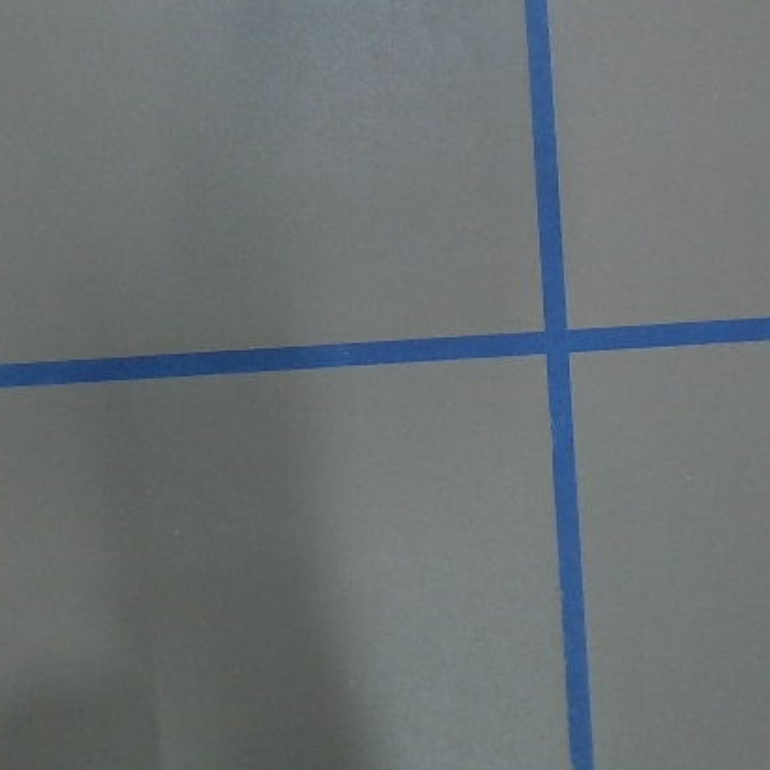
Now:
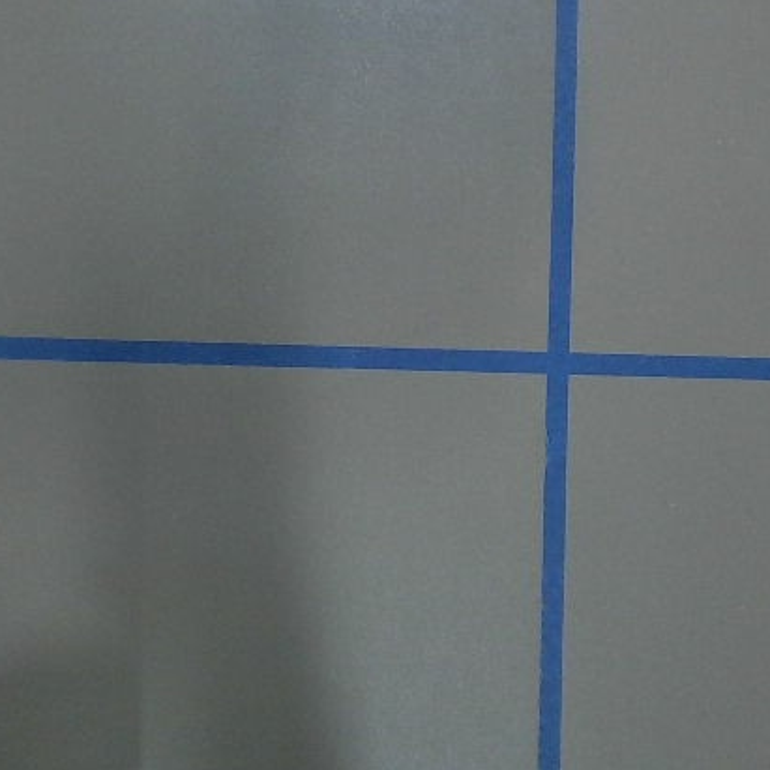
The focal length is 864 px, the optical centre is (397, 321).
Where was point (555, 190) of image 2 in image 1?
[538, 164]
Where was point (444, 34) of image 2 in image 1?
[411, 16]
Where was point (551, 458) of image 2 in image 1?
[558, 440]
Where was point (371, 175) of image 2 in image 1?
[348, 166]
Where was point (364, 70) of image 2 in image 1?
[331, 60]
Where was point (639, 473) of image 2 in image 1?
[650, 447]
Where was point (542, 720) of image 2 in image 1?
[572, 710]
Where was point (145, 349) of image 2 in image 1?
[133, 364]
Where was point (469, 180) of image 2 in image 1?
[449, 163]
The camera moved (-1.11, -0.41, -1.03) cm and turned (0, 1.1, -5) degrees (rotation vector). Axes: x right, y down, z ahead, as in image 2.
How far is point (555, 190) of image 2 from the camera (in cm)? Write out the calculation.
Same point in image 1: (538, 164)
Lens distortion: small
Without the rotation = (538, 164) rotated by (0, -1.1, 5) degrees = (534, 177)
Parallax in x = 534 − 555 = -21 px
Pixels from centre = 534 − 397 = 137 px
Depth = (focal length × move right − pixels from centre × move ahead) ÷ parallax = (864 × (-1.11) − 137 × (-1.03)) ÷ (-21) = (-959.04 − (-141.11)) ÷ (-21) = -817.93 ÷ (-21) = 38.9 cm
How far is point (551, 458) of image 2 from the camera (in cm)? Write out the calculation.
Same point in image 1: (558, 440)
Lens distortion: small
Without the rotation = (558, 440) rotated by (0, -1.1, 5) degrees = (530, 452)
Parallax in x = 530 − 551 = -21 px
Pixels from centre = 530 − 397 = 133 px
Depth = (focal length × move right − pixels from centre × move ahead) ÷ parallax = (864 × (-1.11) − 133 × (-1.03)) ÷ (-21) = (-959.04 − (-136.99)) ÷ (-21) = -822.05 ÷ (-21) = 39.1 cm
